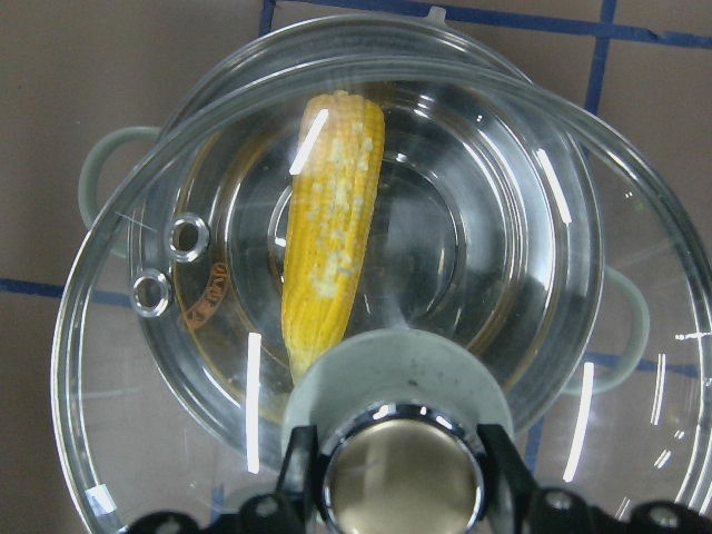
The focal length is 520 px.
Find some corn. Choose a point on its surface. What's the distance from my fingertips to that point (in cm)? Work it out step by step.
Where the fingertips would meet: pixel (396, 454), depth ≈ 16.0 cm
Corn: pixel (335, 169), depth ≈ 28.8 cm
Forward = object depth − fingertip depth = 28.8 − 16.0 = 12.8 cm
Right of the fingertips ≈ -2.5 cm
Down from the fingertips ≈ -11.3 cm
Total distance = √(forward² + right² + down²) = √(12.8² + (-2.5)² + (-11.3)²) = 17.3 cm
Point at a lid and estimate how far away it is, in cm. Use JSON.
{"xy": [523, 223], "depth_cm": 28.1}
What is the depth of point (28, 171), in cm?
39.2
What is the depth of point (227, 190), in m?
0.286
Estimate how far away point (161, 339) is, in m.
0.272
